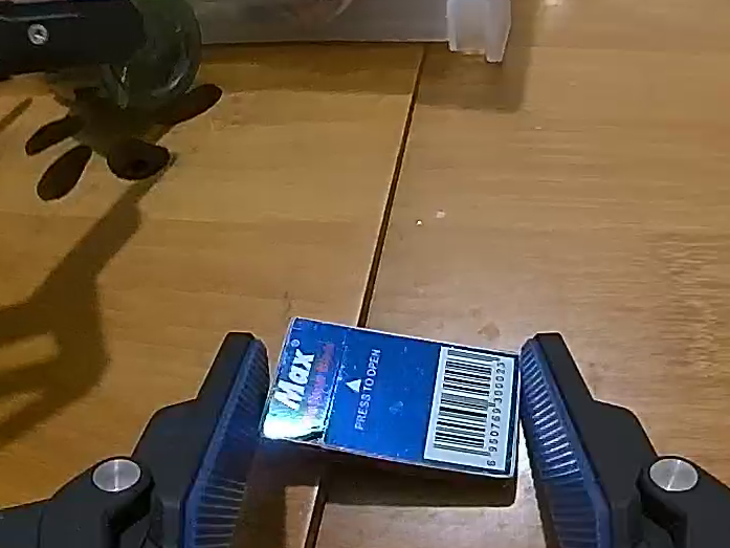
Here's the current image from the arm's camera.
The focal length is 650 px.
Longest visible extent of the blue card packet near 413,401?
4.6 cm
